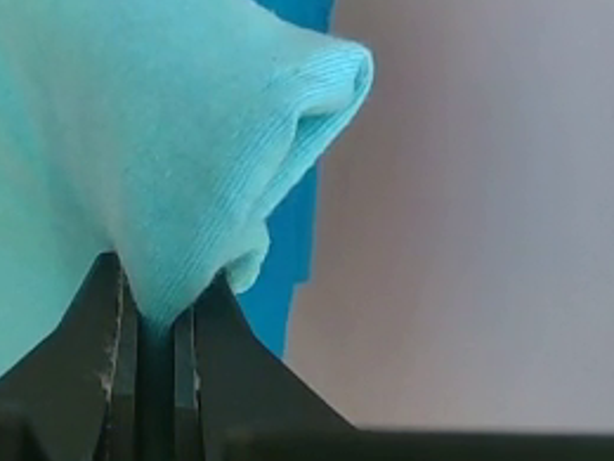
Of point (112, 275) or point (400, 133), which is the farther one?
point (400, 133)

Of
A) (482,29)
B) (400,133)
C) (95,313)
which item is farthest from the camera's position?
(400,133)

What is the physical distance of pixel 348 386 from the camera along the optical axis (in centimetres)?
47.8

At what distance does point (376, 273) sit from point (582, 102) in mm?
136

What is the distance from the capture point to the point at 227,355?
0.098 meters

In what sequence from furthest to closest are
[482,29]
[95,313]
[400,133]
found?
[400,133] > [482,29] > [95,313]

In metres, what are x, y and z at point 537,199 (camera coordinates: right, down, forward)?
(0.094, -0.013, 0.399)

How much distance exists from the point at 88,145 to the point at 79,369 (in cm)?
6.4

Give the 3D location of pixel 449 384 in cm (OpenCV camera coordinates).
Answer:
(6.1, 6.7, 42.5)

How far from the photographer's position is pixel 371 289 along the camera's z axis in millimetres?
473

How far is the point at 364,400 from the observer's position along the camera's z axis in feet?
1.534

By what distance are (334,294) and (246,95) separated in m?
0.375

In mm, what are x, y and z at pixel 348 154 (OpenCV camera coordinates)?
(21, -41, 500)

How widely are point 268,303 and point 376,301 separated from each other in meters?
0.088

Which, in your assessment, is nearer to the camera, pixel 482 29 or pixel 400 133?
pixel 482 29

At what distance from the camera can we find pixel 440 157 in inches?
17.55

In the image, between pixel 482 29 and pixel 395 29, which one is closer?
pixel 482 29

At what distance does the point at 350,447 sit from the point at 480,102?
1.322ft

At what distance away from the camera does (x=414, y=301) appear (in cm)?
44.9

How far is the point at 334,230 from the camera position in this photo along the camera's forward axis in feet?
1.648

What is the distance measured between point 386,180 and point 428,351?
8.9 centimetres

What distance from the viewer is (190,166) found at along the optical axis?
0.415ft

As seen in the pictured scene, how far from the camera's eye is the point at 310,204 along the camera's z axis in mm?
413
